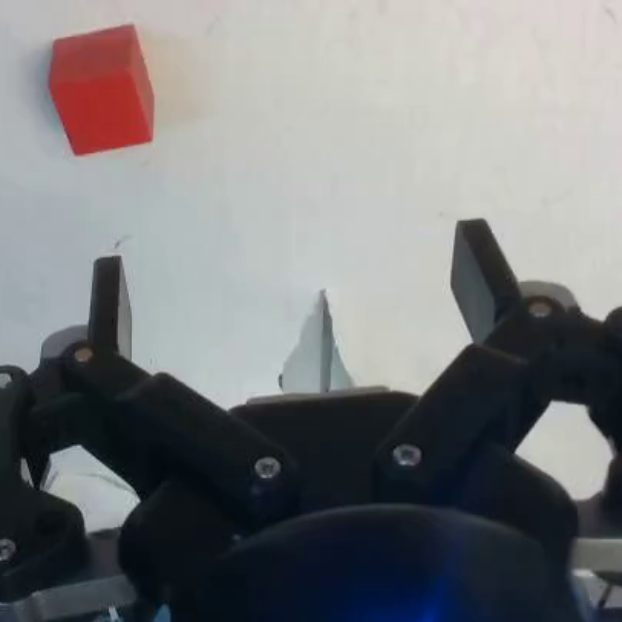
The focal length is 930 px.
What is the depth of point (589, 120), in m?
0.589
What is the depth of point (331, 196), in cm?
63.6
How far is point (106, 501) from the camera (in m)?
0.891
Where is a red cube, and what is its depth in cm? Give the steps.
Location: (100, 77)
Edges: (89, 34), (113, 148)
Apparent span = √((113 - 89)² + (148 - 34)²) = 116 px
Physical span ≈ 6.6 cm
Depth = focal length · physical span / apparent span = 930 · 6.6 / 116 = 52.9 cm
